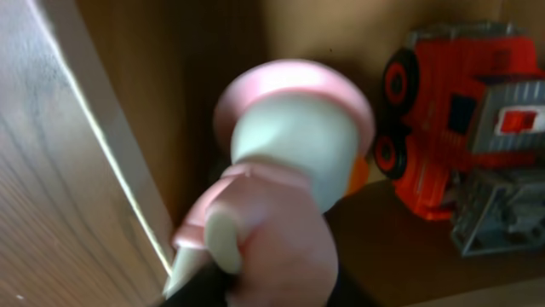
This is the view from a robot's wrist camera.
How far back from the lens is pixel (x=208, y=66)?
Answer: Around 15.1 cm.
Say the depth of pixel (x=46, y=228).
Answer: Around 19.2 cm.
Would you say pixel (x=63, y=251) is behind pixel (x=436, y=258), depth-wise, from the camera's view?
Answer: Yes.
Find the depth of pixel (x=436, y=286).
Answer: Around 12.4 cm.
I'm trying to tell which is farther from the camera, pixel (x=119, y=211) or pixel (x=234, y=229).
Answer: Pixel (x=119, y=211).
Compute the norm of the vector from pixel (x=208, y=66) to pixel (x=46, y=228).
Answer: Around 16.5 cm.
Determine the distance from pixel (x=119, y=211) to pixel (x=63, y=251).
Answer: Around 5.9 cm.
